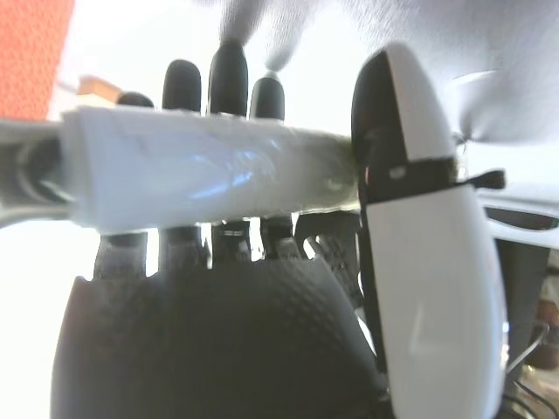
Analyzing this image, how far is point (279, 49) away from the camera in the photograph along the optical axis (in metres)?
0.125

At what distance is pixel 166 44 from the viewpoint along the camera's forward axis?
0.463 ft

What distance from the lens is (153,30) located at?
13.0 cm

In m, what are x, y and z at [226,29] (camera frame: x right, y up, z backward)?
(-0.024, 0.085, -0.118)

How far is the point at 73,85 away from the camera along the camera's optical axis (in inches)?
9.04

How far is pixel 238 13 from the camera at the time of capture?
10.7 cm

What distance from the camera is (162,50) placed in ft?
0.482

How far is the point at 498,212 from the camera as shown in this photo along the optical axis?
0.293 metres

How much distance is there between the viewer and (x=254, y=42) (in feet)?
0.405

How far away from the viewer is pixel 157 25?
12.5cm
